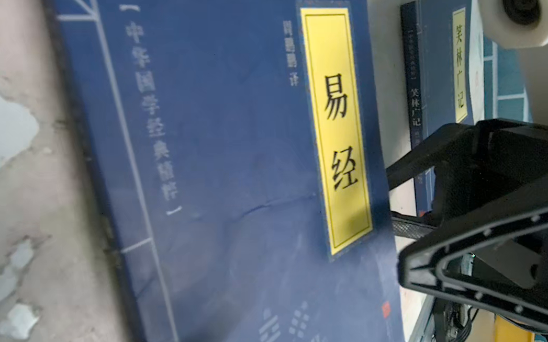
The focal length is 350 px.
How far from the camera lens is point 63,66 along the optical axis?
78mm

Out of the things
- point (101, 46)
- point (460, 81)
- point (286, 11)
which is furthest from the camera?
point (460, 81)

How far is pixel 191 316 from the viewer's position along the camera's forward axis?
0.095m

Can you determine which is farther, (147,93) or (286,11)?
(286,11)

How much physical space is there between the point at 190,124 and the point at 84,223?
36 mm

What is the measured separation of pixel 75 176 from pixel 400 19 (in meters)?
0.246

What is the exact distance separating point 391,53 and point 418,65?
1.12 inches

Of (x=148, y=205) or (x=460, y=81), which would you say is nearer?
(x=148, y=205)

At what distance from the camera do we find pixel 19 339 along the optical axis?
70 millimetres

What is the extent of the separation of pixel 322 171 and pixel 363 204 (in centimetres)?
3.2

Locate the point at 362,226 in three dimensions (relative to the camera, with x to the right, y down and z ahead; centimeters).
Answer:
(3.8, 2.4, 15.8)

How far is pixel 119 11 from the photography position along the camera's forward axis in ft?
0.271

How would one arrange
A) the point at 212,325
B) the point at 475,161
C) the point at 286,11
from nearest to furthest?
the point at 212,325 → the point at 286,11 → the point at 475,161

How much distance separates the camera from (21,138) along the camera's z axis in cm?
7.2

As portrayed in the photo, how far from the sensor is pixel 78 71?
0.250 ft

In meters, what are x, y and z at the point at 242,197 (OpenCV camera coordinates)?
(-0.011, 0.008, 0.109)

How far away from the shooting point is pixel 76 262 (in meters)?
0.080

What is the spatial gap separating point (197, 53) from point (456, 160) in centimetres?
14.9

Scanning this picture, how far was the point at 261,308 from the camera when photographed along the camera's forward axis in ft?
0.375

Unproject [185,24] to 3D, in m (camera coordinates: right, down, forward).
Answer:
(-0.024, -0.036, 0.095)

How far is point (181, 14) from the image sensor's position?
95 millimetres

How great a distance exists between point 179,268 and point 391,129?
0.648 ft

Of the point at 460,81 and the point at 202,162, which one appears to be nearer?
the point at 202,162
